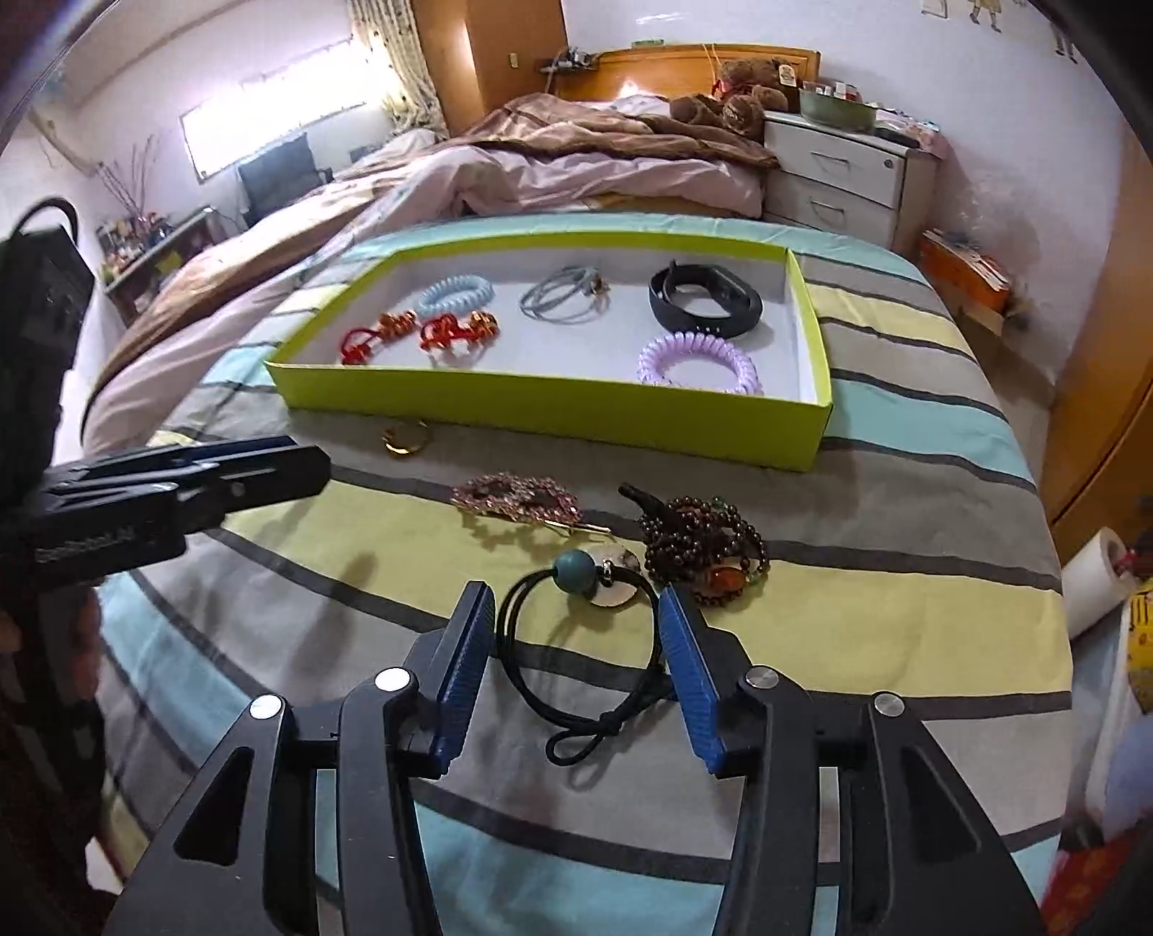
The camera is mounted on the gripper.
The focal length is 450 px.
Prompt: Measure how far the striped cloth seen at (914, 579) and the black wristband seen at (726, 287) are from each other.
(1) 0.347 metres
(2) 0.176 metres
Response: 2

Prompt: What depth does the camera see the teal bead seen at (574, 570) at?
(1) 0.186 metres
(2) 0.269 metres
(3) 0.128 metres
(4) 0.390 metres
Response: 3

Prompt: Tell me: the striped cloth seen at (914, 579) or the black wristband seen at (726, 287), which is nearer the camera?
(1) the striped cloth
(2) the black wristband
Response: 1

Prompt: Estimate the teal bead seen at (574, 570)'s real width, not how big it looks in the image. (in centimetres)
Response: 1.3 centimetres.

